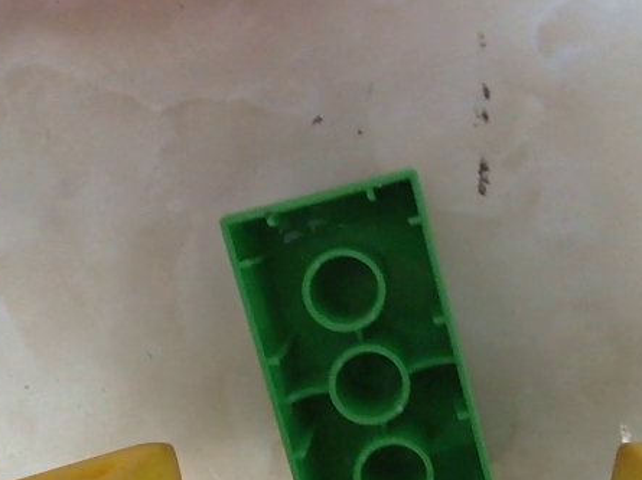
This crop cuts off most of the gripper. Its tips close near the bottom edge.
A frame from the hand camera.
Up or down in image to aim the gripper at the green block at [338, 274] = Up.
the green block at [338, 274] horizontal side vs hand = Left.
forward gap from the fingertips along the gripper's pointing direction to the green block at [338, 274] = 20 millimeters.
